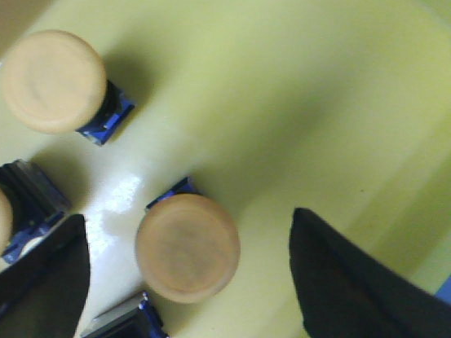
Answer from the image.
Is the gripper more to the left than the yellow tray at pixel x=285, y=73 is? Yep.
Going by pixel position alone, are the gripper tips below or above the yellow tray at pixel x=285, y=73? In the photo, the gripper tips are below the yellow tray at pixel x=285, y=73.
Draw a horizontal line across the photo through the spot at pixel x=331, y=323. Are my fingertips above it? Yep.
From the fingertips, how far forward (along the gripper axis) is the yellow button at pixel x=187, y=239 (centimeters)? 2.0 cm more.
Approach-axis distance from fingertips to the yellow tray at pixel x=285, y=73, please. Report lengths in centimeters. 12.1 cm.
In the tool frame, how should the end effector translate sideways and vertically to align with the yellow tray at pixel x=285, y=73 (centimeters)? Move the gripper 5.0 cm to the right and 2.4 cm up.
